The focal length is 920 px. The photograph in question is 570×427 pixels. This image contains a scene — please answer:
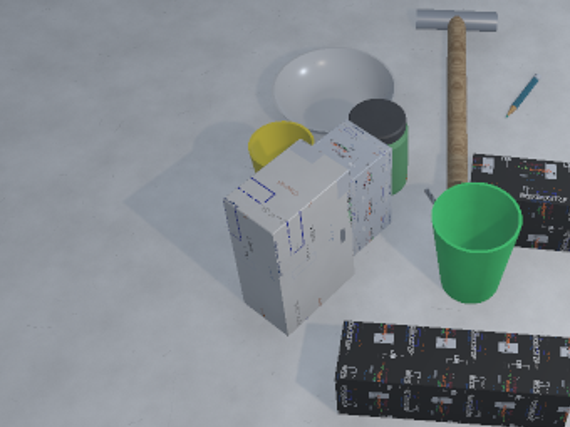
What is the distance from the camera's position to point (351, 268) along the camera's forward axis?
3.205 feet

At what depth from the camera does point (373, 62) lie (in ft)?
3.794

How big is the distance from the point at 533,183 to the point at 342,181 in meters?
0.222

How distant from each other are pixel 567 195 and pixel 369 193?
0.680 feet

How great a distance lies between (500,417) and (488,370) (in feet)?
0.186

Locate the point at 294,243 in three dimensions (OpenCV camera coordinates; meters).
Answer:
(0.009, 0.028, 0.857)

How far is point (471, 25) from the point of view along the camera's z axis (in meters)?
1.210

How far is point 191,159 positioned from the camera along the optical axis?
1116mm

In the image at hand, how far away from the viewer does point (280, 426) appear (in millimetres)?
890

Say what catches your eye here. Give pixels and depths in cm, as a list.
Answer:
- box (455, 375): 82.6 cm
- cup (475, 228): 95.7 cm
- bowl (329, 86): 117.3 cm

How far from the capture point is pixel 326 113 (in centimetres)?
114.3

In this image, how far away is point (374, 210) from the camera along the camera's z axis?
982mm

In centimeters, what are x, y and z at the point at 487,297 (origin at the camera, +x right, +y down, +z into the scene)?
(20.9, 8.9, 94.7)

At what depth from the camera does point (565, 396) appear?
0.802 metres
